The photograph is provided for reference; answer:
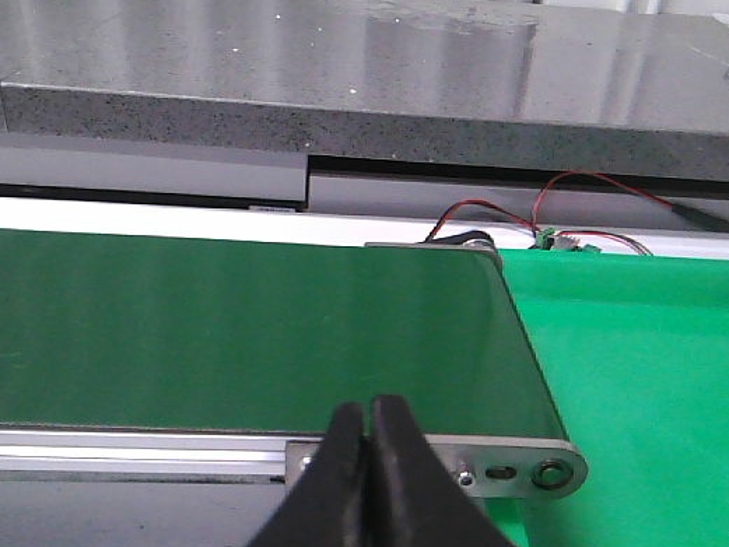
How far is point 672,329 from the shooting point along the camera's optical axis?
0.45m

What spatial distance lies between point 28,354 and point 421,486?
247 millimetres

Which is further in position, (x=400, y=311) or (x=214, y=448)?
(x=400, y=311)

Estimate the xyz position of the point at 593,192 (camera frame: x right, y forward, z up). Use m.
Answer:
(0.189, 0.568, 0.067)

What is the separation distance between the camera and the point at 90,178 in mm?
552

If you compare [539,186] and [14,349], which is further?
[539,186]

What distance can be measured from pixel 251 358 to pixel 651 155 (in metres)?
0.38

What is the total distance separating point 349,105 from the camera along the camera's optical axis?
0.52 m

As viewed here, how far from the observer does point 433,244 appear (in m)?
0.39

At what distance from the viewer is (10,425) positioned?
25.2cm

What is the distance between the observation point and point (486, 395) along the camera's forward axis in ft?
0.93

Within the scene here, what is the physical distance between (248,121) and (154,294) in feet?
0.73

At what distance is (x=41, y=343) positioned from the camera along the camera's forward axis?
291 mm

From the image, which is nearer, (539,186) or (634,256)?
(634,256)

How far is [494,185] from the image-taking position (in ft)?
1.85

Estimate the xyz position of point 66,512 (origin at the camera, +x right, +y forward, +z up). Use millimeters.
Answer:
(-118, 277, -95)

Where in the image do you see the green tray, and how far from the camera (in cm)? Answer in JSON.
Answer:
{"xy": [676, 410], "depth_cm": 38.3}

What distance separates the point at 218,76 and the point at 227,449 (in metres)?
0.38
